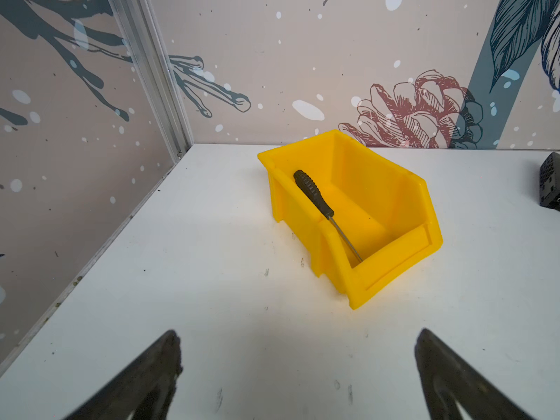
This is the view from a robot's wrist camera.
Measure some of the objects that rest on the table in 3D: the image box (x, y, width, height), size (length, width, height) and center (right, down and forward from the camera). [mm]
yellow plastic bin: [258, 130, 185, 179], [177, 124, 78], [69, -2, 265] mm

